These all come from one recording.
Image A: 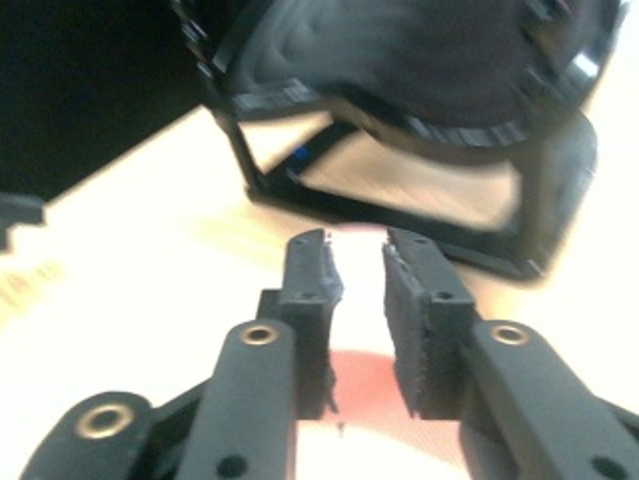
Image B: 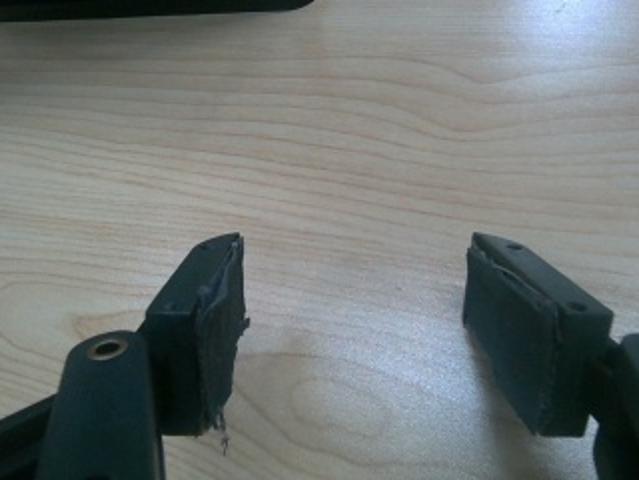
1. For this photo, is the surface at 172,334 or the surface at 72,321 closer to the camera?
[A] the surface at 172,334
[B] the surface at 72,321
A
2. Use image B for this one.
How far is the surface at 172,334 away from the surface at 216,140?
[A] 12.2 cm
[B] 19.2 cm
A
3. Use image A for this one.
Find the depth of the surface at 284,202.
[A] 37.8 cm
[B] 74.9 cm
A
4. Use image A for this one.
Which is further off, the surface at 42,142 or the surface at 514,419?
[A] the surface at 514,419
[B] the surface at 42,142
B
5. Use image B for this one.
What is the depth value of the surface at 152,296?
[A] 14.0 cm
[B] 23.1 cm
A
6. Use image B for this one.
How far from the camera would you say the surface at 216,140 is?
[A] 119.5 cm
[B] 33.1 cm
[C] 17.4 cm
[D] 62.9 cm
C
